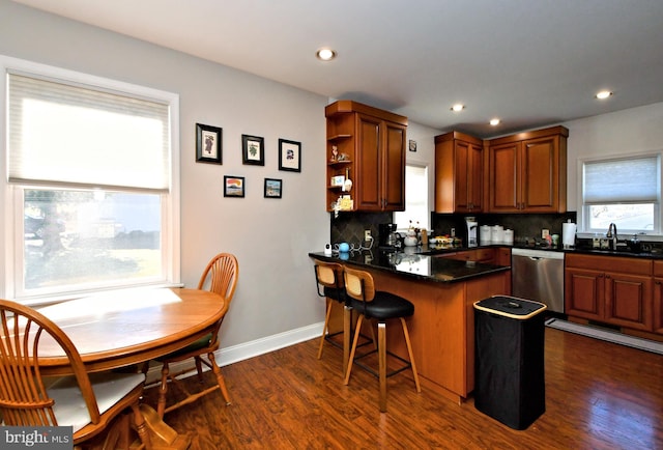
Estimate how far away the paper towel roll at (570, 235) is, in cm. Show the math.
Edge pixels: (569, 222), (568, 248)
True size ≈ 33.6 cm
Apparent size = √((569 − 568)² + (248 − 222)²) = 26 px
Focal length ≈ 300 px
Depth = focal length × true size / apparent size = 300 × 33.6 / 26 = 387.7 cm
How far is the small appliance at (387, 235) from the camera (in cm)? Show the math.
Edge pixels: (389, 223), (389, 247)
True size ≈ 31.4 cm
Apparent size = 247 − 223 = 24 px
Depth = focal length × true size / apparent size = 300 × 31.4 / 24 = 392.5 cm
